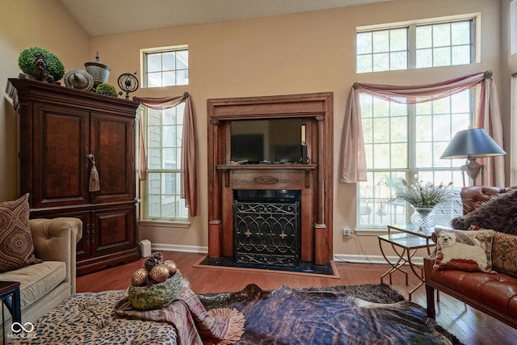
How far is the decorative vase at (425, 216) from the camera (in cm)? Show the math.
Endpoints: (410, 218), (436, 219)
Physical span ≈ 26.7 cm
Span in the image = √((436 - 410)² + (219 - 218)²) = 26 px
Focal length ≈ 230 px
Distance from the camera = focal length · physical span / span in the image = 230 · 26.7 / 26 = 236.2 cm
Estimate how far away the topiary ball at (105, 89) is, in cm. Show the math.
Endpoints: (95, 89), (118, 94)
Physical span ≈ 31.4 cm
Span in the image = √((118 - 95)² + (94 - 89)²) = 24 px
Distance from the camera = focal length · physical span / span in the image = 230 · 31.4 / 24 = 300.9 cm
